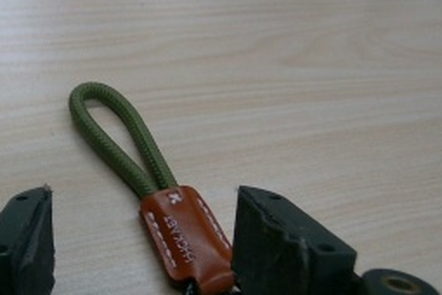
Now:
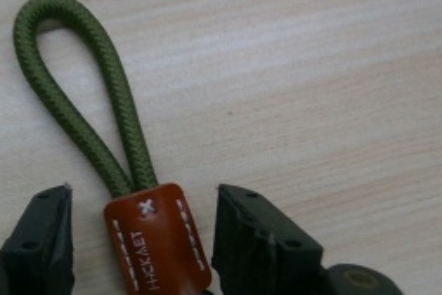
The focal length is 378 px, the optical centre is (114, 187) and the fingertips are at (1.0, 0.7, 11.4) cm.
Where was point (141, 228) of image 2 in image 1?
[172, 213]
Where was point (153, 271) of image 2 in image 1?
[187, 245]
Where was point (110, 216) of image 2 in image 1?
[145, 210]
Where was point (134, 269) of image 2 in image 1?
[170, 249]
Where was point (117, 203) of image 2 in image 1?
[150, 198]
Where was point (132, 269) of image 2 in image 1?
[168, 250]
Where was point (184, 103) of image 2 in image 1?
[201, 148]
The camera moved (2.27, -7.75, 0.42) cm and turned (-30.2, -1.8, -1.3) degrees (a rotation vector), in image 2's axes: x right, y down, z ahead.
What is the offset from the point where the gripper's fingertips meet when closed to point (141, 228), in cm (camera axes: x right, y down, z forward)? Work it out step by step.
Match in image 1: (172, 213)
Lens distortion: small
Without the rotation = (172, 213) rotated by (30.2, 1.8, 1.3) degrees = (194, 2)
Shift in y = 2 − 228 = -226 px
Pixels from centre = 2 − 187 = -185 px
Depth = (focal length × move down − pixels from centre × move ahead) / shift = (378 × (-7.75) − (-185) × 0.42) / (-226) = (-2929.5 − (-77.7)) / (-226) = -2851.8 / (-226) = 12.6 cm
Right of the camera = (x − centre x) × depth / focal length = (141 − 114) × 12.6 / 378 = 0.9 cm
Down from the camera = (y − centre y) × depth / focal length = (228 − 187) × 12.6 / 378 = 1.4 cm
From the fingertips = (right, down, depth) − fingertips = (0.9, 1.4, 12.6) − (1.0, 0.7, 11.4) = (-0.1, 0.7, 1.2) cm
Between the fingers? maybe
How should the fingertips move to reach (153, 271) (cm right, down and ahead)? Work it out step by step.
Match in image 1: (187, 245)
Lens distortion: small
Without the rotation = (187, 245) rotated by (30.2, 1.8, 1.3) degrees = (206, 40)
Shift in y = 40 − 271 = -231 px
Pixels from centre = 40 − 187 = -147 px
Depth = (focal length × move down − pixels from centre × move ahead) / shift = (378 × (-7.75) − (-147) × 0.42) / (-231) = (-2929.5 − (-61.74)) / (-231) = -2867.76 / (-231) = 12.4 cm
Right of the camera = (x − centre x) × depth / focal length = (153 − 114) × 12.4 / 378 = 1.3 cm
Down from the camera = (y − centre y) × depth / focal length = (271 − 187) × 12.4 / 378 = 2.8 cm
From the fingertips = (right, down, depth) − fingertips = (1.3, 2.8, 12.4) − (1.0, 0.7, 11.4) = (0.3, 2.1, 1.0) cm
Between the fingers? no
